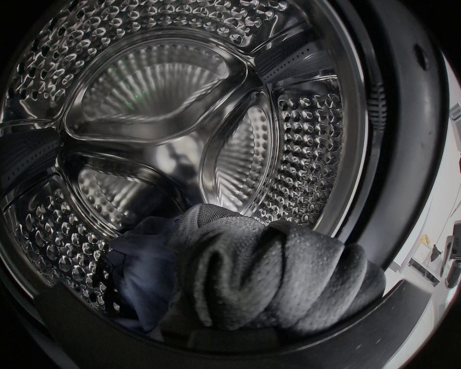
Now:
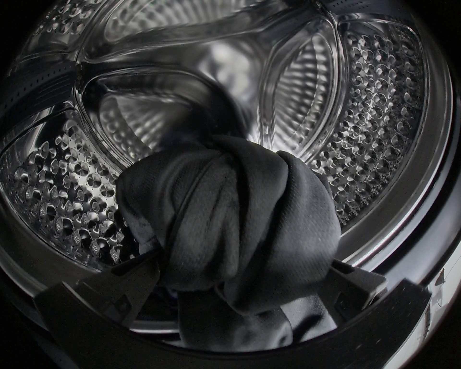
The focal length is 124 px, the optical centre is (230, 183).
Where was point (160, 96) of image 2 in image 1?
[125, 176]
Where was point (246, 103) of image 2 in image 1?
[191, 180]
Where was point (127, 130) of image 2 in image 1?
[102, 198]
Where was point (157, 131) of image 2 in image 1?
[125, 200]
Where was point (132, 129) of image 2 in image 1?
[106, 198]
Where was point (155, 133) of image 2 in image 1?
[124, 201]
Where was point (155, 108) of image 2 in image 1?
[123, 183]
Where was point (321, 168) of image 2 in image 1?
[264, 215]
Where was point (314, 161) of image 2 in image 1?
[258, 210]
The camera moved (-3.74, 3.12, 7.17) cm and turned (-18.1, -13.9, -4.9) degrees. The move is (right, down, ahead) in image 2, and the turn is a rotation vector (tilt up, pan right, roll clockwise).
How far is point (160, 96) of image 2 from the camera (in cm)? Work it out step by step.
In image 1: (125, 176)
Lens distortion: too large to triangulate
Depth ≈ 14.4 cm
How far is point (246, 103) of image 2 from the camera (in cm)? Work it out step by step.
In image 1: (191, 180)
Lens distortion: too large to triangulate
Depth ≈ 15.8 cm
